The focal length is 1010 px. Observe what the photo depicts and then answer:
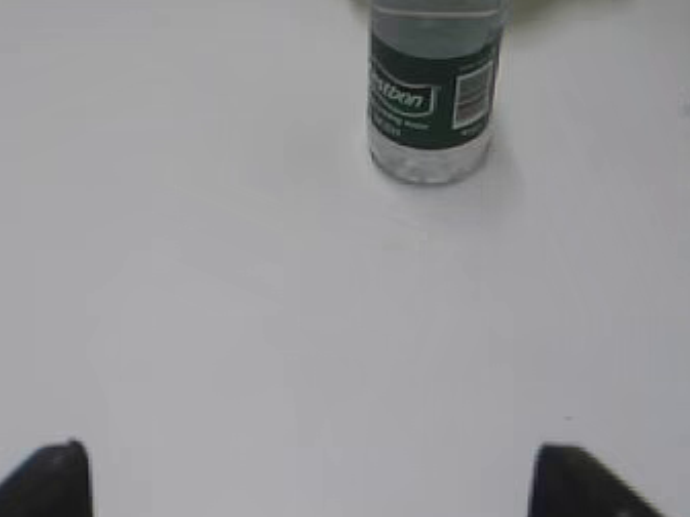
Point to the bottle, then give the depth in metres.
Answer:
[440, 17], 0.409 metres

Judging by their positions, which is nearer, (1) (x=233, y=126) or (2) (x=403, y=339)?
(2) (x=403, y=339)

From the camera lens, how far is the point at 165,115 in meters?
0.51

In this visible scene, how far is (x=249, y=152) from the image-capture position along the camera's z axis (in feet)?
1.61

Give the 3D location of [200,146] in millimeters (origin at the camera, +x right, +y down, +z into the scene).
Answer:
(-72, -55, 495)

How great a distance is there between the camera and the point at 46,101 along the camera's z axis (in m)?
0.52

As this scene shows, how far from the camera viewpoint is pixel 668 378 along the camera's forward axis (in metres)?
0.41

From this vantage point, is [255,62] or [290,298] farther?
[255,62]

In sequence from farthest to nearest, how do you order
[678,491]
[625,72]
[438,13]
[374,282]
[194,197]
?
[625,72]
[194,197]
[374,282]
[438,13]
[678,491]

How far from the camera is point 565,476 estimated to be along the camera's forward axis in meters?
0.11

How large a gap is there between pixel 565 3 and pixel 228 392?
0.31 m

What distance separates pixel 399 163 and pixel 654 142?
127 millimetres

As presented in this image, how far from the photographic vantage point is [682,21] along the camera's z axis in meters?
0.56

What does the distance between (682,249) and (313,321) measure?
0.17 metres

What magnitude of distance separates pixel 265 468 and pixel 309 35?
264 mm

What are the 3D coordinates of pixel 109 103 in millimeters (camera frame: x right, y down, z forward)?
(-122, -80, 515)

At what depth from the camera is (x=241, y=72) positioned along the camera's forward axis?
53.1cm

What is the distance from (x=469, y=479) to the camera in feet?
1.24
